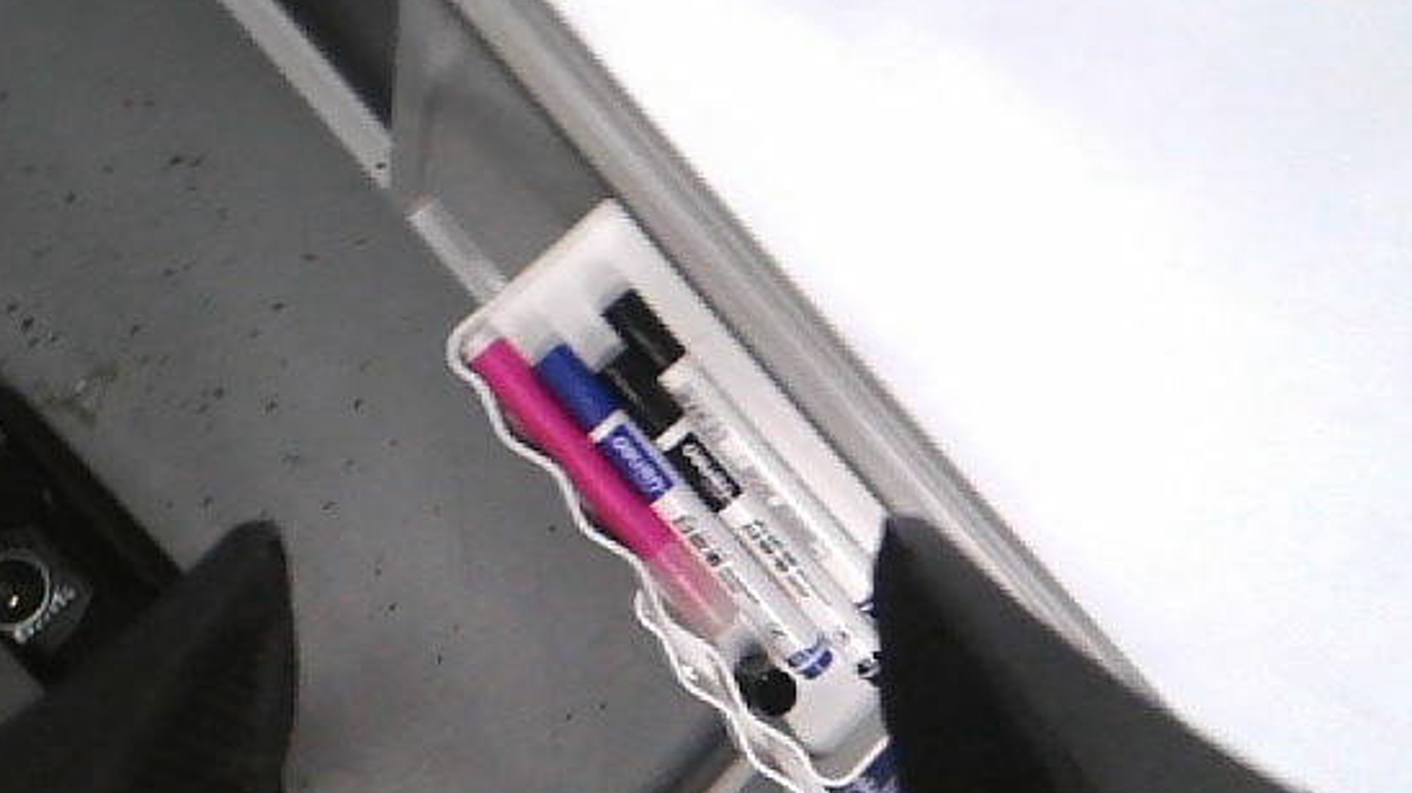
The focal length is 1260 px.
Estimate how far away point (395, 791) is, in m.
1.009
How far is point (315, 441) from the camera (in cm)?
105.1
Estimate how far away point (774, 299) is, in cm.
28.9
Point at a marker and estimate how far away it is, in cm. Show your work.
Position in the image: (769, 608)
Edge pixels: (542, 355), (820, 670)
Span in the image = sqrt((820 - 542)^2 + (670 - 355)^2) = 420 px
Physical span ≈ 14.1 cm
Distance from the camera = focal length * physical span / span in the image = 1260 * 14.1 / 420 = 42.3 cm
